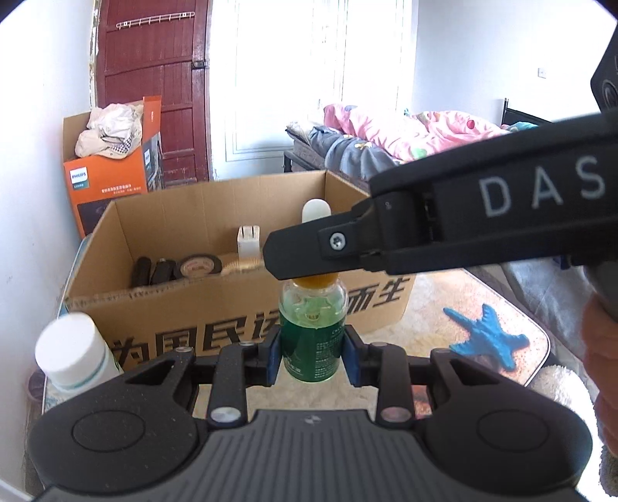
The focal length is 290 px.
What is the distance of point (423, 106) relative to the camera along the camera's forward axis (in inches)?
104.60

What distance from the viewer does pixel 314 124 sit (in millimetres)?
1154

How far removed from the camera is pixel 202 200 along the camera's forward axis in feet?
1.20

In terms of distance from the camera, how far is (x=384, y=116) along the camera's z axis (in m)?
0.99

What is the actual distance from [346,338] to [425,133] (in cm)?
99.3

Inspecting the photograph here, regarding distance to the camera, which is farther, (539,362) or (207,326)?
(539,362)

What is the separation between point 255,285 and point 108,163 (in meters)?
1.25

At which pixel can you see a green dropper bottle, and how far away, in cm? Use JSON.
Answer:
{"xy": [313, 332], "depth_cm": 11.3}

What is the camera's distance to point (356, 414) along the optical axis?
61 mm

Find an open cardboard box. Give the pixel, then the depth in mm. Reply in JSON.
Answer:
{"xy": [232, 309], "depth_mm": 208}

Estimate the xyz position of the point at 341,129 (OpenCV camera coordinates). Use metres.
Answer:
(0.120, -0.535, 1.056)

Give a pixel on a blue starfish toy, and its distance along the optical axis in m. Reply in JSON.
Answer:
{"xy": [489, 340], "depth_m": 0.292}

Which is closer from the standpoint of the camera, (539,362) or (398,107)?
(539,362)

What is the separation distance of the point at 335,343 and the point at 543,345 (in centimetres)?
34.2

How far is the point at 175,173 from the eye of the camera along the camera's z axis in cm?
187.4

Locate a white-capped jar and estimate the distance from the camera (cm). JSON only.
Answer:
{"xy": [73, 353], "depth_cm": 12.1}

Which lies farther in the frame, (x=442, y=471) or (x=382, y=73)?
(x=382, y=73)

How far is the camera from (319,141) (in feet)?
3.30

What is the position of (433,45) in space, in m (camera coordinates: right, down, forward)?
(1.324, -2.374, 2.254)

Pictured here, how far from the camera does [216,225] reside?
15.34 inches

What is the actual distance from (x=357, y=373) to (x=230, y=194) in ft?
1.09
